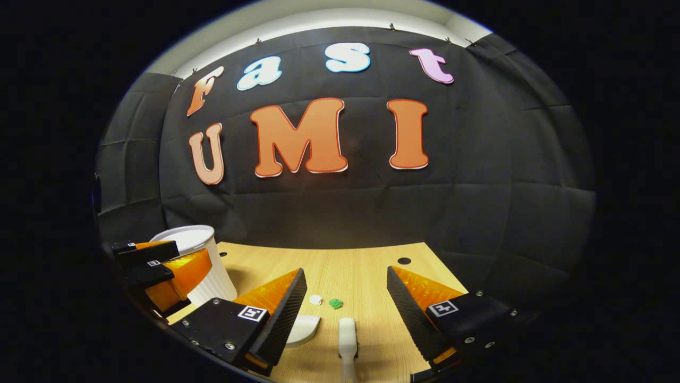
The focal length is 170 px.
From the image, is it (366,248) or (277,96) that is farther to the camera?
(366,248)

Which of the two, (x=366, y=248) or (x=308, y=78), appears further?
(x=366, y=248)

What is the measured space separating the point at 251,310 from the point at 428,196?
0.521 meters

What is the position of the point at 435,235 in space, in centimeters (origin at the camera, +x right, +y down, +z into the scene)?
(32.4, 15.4, 50.4)

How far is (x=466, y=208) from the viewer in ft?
1.508

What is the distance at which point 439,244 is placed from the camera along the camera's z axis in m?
0.508

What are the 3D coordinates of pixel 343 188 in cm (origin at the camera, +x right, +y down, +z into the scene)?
(0.8, -2.4, 47.0)

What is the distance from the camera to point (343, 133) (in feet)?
1.397

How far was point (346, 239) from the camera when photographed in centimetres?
52.9

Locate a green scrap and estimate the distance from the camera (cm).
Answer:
(335,303), 33.9 cm

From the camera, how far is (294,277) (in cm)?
12.1

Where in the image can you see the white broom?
[347, 336]

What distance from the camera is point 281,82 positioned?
38.4cm

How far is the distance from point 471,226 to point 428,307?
1.898 ft

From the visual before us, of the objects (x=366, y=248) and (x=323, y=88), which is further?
(x=366, y=248)

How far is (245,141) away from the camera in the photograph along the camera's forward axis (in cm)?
43.8

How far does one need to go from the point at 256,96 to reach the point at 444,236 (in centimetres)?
81.4

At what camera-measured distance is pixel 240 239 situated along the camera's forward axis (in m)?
0.558

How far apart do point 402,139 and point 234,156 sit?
1.681ft
